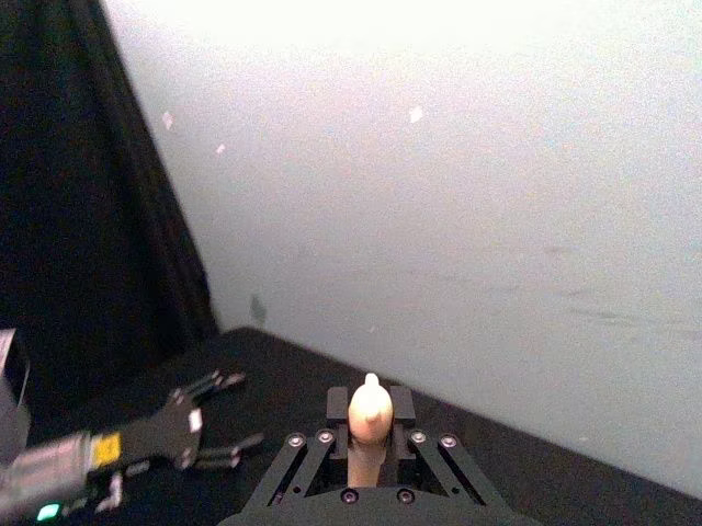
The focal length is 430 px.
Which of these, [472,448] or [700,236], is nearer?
[700,236]

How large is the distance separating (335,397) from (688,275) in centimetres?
31.2

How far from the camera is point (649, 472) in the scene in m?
0.399

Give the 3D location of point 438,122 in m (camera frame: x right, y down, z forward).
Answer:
(0.088, -0.139, 0.423)

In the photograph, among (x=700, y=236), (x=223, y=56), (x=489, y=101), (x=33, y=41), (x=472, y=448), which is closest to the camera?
(x=700, y=236)

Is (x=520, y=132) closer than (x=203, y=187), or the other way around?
(x=520, y=132)

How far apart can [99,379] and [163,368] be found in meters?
0.219

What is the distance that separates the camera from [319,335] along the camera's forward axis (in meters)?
0.739

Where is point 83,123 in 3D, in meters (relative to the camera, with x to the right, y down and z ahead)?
(-0.543, -0.288, 0.877)

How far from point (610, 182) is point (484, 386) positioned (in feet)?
0.909

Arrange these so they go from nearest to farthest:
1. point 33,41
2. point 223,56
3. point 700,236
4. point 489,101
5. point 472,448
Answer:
point 700,236 → point 489,101 → point 472,448 → point 223,56 → point 33,41

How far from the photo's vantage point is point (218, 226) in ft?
2.845

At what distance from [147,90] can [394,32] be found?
2.124 feet

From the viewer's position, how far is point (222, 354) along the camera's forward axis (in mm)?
831

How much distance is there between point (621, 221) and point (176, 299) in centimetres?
89.4

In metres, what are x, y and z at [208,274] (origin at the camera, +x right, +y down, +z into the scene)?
(-0.323, 0.026, 0.997)

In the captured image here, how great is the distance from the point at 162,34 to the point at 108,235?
16.84 inches

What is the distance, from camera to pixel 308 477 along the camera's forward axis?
118 mm

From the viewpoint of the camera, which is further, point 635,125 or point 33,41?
point 33,41

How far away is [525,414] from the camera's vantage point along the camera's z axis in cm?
47.9

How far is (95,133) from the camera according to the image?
0.894m

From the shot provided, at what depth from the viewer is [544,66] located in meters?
0.336

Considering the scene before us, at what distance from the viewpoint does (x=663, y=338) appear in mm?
349
